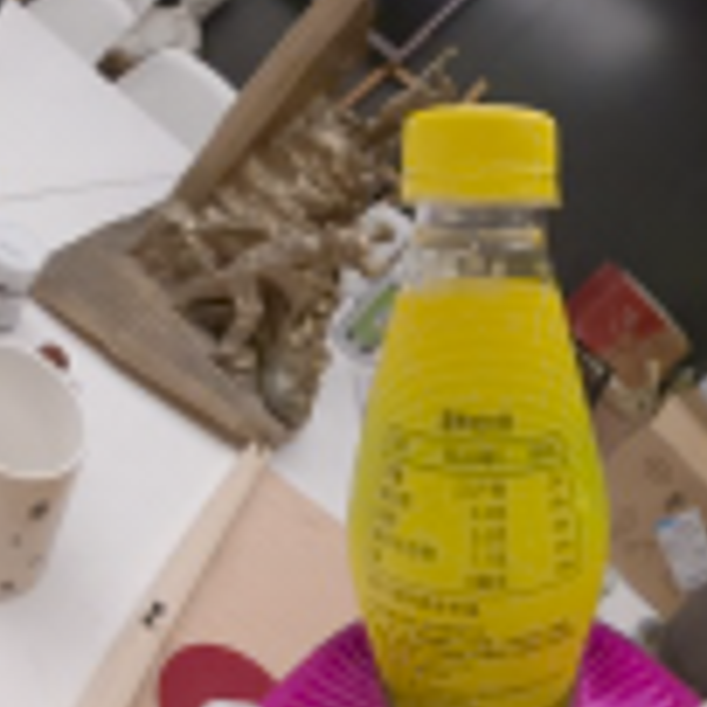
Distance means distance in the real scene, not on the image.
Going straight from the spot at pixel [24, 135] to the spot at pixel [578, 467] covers 79 cm.
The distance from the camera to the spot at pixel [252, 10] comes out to 229 cm.
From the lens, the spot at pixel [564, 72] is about 224 cm away.
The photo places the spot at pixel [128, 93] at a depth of 143 cm.
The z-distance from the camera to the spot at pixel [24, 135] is 65 cm.
